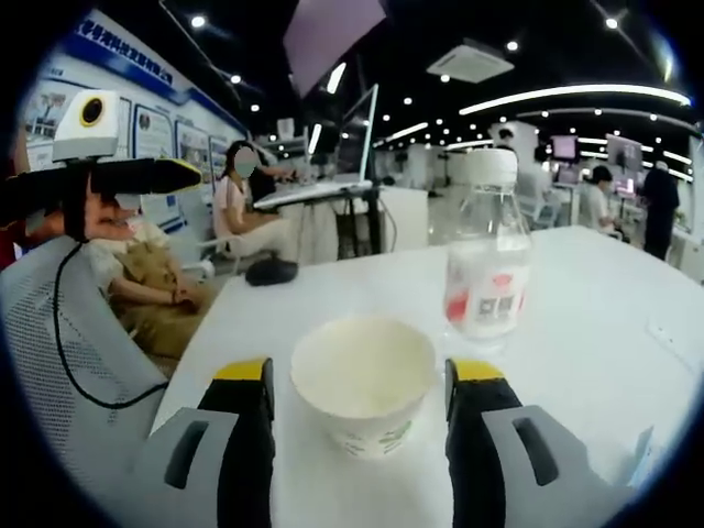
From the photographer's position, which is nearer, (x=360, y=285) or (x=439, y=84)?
(x=360, y=285)

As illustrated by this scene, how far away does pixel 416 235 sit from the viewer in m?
1.93

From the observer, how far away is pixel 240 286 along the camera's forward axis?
1.238 feet

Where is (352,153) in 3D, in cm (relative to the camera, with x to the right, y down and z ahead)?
(-1.2, -27.5, 56.3)

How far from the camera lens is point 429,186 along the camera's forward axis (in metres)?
4.47

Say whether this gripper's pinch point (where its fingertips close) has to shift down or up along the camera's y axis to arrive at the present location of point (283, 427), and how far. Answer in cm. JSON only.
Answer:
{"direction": "down", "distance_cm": 7.0}

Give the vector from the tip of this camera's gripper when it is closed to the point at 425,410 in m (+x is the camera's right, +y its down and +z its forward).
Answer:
(0.040, 0.059, 0.016)

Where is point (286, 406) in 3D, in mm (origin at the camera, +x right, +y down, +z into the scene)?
(-57, 118, 154)

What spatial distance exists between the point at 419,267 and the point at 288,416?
12.73 inches

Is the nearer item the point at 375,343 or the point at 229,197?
the point at 375,343

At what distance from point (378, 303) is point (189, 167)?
261 millimetres

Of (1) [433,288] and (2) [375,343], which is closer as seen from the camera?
(2) [375,343]

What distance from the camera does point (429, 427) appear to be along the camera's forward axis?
0.13m

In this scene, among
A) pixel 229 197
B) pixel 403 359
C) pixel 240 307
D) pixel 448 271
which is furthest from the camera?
pixel 229 197

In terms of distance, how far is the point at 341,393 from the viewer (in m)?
0.09

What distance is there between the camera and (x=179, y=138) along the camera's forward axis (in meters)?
1.78

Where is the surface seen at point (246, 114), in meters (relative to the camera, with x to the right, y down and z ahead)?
(-2.037, -2.672, 3.368)

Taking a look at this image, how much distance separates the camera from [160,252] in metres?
0.68

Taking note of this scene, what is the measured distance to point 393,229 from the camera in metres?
1.86

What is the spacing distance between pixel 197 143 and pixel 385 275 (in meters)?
3.15

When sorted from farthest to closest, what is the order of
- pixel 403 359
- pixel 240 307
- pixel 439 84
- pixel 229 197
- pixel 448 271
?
1. pixel 439 84
2. pixel 229 197
3. pixel 240 307
4. pixel 448 271
5. pixel 403 359

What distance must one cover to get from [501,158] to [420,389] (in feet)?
0.42

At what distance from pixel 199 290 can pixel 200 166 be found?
2.55m

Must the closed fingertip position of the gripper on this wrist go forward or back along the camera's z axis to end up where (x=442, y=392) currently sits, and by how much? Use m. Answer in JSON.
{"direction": "forward", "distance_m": 0.030}

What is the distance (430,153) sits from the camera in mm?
4233

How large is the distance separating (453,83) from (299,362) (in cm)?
453.1

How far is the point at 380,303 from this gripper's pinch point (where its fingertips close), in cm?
17.7
